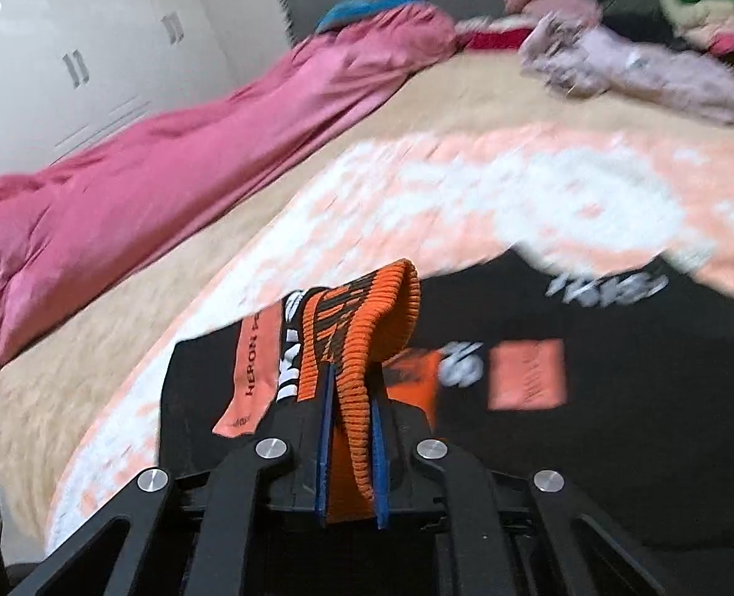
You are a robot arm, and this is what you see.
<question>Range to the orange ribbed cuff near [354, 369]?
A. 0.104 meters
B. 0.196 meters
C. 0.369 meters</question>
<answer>A</answer>
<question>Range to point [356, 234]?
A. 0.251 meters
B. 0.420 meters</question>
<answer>B</answer>
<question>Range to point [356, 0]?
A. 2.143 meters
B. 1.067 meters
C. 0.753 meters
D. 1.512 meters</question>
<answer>D</answer>
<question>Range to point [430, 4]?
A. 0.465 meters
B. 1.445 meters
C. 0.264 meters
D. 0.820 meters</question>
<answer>B</answer>
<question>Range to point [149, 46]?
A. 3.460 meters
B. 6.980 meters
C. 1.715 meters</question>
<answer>C</answer>
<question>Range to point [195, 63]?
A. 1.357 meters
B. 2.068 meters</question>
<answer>B</answer>
